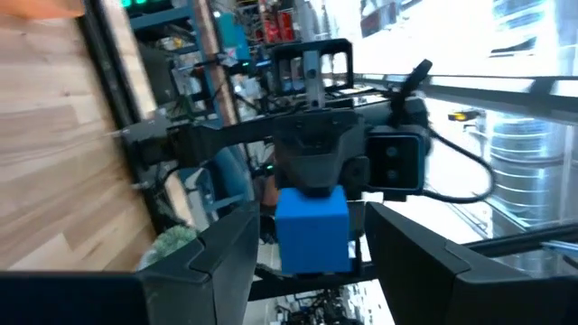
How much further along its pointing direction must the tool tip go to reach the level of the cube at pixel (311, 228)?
Still 0.9 centimetres.

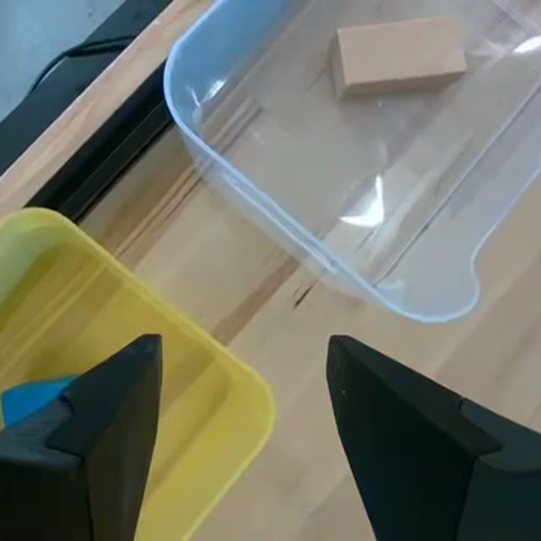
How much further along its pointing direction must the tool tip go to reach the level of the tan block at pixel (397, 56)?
Still 15.7 centimetres.

